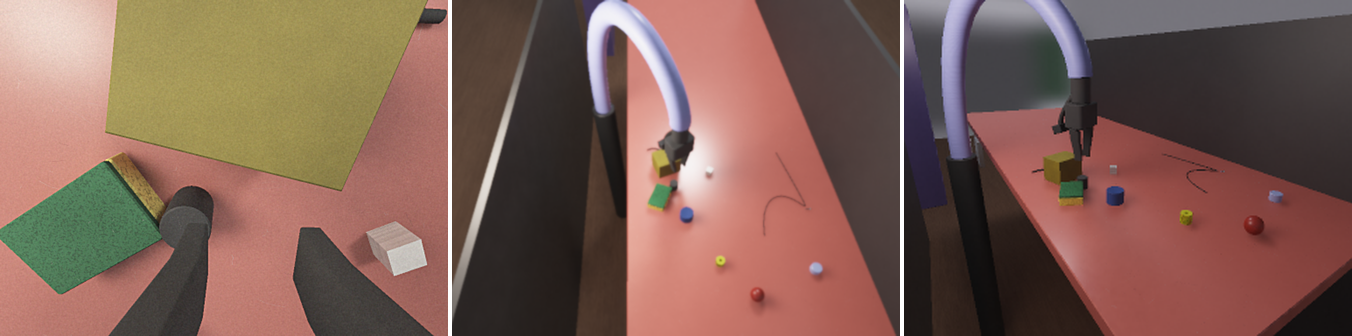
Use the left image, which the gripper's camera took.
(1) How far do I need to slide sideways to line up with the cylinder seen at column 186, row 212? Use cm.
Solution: left 3.2 cm
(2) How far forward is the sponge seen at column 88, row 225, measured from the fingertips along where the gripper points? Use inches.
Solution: 1.8 in
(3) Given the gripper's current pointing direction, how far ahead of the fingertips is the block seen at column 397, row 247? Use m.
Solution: 0.053 m
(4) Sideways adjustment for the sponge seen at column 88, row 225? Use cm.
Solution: left 9.2 cm
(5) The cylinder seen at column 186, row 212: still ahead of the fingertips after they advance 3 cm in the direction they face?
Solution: yes
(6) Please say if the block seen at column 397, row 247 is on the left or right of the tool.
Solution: right
